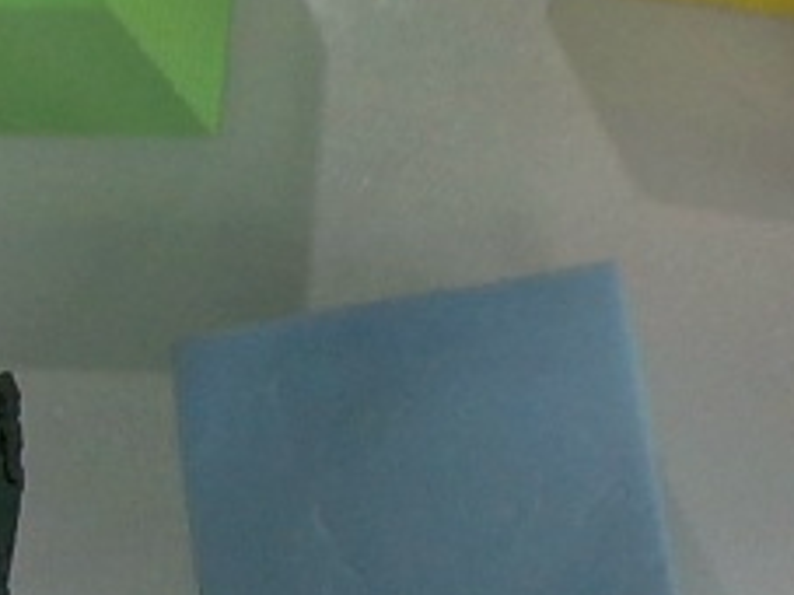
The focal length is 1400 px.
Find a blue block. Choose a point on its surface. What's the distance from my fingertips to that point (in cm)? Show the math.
Where the fingertips would meet: at (538, 411), depth ≈ 10.0 cm
Blue block: at (421, 491), depth ≈ 17.1 cm
Forward = object depth - fingertip depth = 17.1 - 10.0 = 7.1 cm
Right of the fingertips ≈ -0.9 cm
Down from the fingertips ≈ 2.6 cm
Distance = √(forward² + right² + down²) = √(7.1² + (-0.9)² + 2.6²) = 7.6 cm
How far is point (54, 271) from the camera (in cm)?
25.5
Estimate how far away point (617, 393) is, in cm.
17.3
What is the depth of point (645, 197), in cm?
25.0
